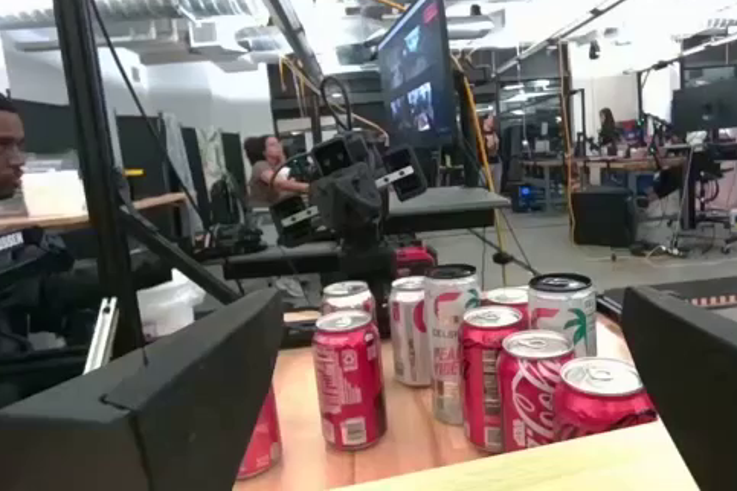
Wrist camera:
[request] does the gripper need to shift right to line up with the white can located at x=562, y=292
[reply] Yes
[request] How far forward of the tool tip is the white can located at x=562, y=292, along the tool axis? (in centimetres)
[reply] 27.2
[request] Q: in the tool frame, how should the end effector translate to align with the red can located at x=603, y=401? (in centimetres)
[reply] 11.1 to the right and 16.2 down
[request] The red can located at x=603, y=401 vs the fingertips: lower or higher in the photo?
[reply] Lower
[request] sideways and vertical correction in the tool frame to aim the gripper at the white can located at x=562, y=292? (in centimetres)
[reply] 11.5 to the right and 14.6 down
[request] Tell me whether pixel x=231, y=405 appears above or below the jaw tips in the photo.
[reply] Below
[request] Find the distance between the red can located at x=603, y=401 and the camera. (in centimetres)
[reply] 31.4
